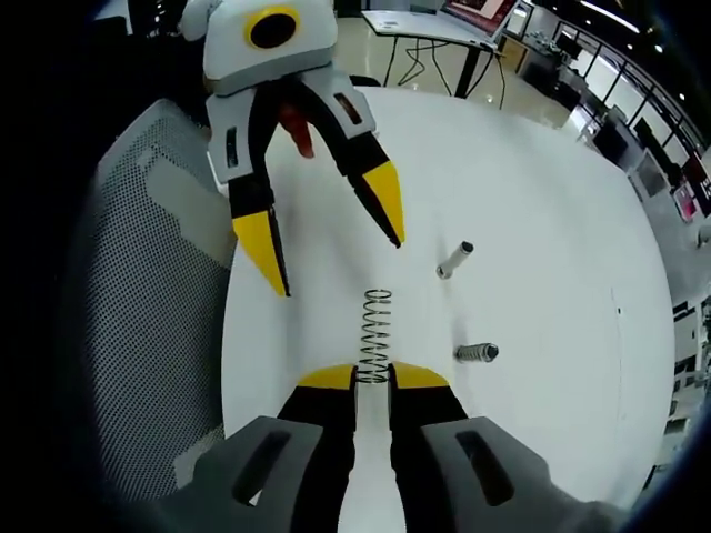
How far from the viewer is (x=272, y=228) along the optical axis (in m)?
0.12

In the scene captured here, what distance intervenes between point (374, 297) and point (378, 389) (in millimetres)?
86

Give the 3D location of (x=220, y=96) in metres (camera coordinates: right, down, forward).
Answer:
(-0.084, -0.098, 0.092)

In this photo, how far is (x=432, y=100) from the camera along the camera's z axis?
1.244ft

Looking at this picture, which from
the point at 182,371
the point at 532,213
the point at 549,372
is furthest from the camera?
the point at 532,213

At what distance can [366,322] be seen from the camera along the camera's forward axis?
0.691 ft

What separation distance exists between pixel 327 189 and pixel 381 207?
158mm

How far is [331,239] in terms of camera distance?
24.3 cm

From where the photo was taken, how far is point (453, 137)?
329 mm

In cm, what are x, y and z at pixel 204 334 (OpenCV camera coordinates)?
(-17.5, 7.8, 20.7)

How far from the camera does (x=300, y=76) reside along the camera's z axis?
10.7 centimetres

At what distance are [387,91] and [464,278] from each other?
395 millimetres

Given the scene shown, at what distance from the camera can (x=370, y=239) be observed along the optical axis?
0.24 metres

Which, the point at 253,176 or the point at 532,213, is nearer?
the point at 253,176

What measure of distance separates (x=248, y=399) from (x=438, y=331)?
0.19 meters

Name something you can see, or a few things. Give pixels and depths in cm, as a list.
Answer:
- fitted spring (474, 353): 16.6 cm

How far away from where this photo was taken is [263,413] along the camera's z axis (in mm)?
170

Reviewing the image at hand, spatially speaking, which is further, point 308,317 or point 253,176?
point 308,317
